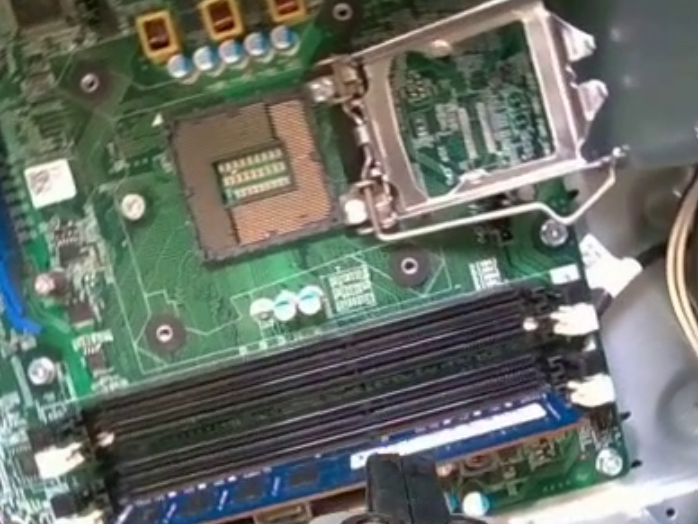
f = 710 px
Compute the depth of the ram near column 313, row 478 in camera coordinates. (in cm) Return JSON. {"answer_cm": 19.3}
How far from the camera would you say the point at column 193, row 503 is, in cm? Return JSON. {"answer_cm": 19.5}
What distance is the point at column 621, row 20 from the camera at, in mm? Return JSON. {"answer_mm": 163}
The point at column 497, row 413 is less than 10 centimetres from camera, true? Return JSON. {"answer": false}
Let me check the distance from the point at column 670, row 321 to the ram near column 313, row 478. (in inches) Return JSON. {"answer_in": 4.8}
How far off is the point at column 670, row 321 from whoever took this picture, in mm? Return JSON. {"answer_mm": 221}
